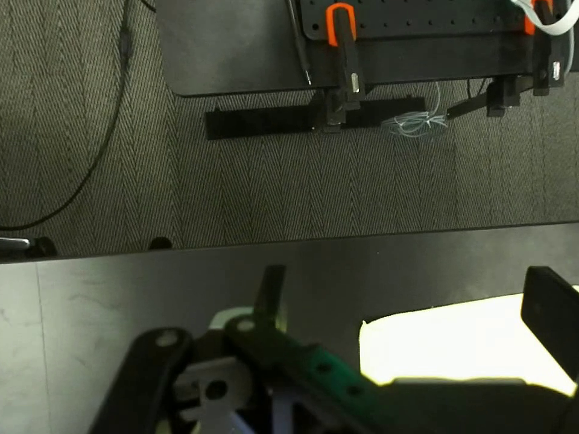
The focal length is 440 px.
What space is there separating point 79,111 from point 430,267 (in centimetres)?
106.7

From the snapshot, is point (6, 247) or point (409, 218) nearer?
point (6, 247)

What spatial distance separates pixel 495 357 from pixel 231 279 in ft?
1.190

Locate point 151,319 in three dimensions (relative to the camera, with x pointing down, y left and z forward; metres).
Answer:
(0.120, 0.161, 0.532)

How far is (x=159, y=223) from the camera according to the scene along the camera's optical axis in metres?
1.265

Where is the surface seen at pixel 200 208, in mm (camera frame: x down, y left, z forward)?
(-24, 249, 1273)

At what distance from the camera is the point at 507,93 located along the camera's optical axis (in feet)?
1.689

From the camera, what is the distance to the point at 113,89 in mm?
1244

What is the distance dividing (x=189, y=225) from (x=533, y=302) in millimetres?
1182

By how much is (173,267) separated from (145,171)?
794mm

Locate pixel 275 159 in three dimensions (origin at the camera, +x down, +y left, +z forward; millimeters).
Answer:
(-166, 39, 1287)

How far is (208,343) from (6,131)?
1.348 metres

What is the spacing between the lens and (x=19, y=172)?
4.046 ft

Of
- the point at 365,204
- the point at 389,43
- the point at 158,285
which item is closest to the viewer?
the point at 389,43

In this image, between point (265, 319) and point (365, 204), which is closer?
point (265, 319)

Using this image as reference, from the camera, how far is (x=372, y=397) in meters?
0.081

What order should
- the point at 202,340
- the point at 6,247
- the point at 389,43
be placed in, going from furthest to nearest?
the point at 6,247
the point at 389,43
the point at 202,340

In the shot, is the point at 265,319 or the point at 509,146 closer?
the point at 265,319

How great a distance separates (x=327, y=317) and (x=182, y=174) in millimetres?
832

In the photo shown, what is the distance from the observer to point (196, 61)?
45.8 cm

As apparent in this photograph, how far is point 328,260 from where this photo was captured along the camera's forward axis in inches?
21.53

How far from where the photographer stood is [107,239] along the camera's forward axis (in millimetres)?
1255

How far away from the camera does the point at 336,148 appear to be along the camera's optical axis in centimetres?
130.2
